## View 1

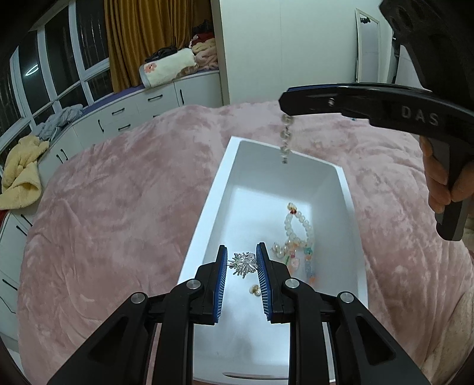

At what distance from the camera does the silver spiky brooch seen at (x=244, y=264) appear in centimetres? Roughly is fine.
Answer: Approximately 12 cm
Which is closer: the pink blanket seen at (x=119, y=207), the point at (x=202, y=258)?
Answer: The point at (x=202, y=258)
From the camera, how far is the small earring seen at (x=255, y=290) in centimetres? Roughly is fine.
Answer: Approximately 22 cm
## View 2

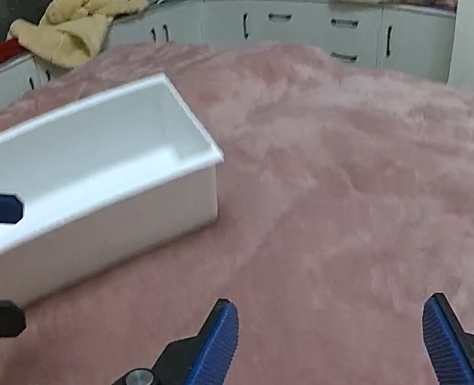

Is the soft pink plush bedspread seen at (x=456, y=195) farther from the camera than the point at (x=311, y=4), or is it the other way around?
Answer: The point at (x=311, y=4)
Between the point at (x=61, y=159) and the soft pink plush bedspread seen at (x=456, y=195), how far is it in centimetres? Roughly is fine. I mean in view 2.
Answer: Approximately 49 cm
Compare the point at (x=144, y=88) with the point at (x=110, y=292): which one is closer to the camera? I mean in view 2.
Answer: The point at (x=110, y=292)
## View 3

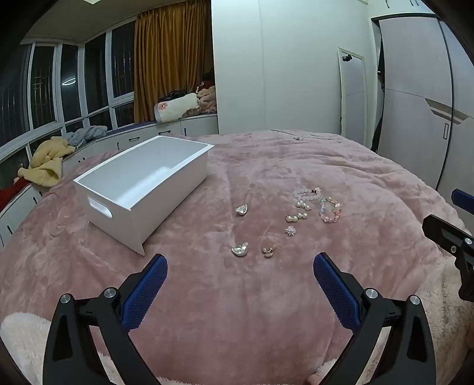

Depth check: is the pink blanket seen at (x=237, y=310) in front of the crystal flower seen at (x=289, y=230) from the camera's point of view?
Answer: Yes
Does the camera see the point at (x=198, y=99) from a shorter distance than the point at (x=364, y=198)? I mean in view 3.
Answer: No
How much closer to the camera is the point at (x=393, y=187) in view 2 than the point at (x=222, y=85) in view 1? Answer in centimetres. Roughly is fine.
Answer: 77 cm
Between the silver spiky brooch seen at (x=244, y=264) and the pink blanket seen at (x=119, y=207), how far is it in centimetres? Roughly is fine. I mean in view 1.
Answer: Approximately 36 cm
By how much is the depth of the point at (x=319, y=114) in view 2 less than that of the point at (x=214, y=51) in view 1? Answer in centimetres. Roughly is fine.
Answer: 48 cm
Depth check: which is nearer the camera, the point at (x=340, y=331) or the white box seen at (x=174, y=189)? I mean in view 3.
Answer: The point at (x=340, y=331)
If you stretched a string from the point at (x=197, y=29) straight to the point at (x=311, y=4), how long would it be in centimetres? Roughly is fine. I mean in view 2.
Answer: Approximately 72 cm
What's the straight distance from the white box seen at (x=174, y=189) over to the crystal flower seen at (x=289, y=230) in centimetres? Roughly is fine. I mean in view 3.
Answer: Approximately 23 cm
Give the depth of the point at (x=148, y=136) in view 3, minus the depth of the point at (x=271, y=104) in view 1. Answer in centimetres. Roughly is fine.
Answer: 95 cm
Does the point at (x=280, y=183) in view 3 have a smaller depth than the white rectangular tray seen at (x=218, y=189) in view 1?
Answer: No
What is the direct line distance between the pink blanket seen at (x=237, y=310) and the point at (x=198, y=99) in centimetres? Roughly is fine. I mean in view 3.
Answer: Approximately 182 cm
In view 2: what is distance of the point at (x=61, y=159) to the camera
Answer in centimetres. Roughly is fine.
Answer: Approximately 45 cm
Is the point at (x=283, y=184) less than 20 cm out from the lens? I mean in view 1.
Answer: No
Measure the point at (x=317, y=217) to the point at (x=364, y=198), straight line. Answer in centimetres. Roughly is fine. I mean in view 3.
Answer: Approximately 17 cm
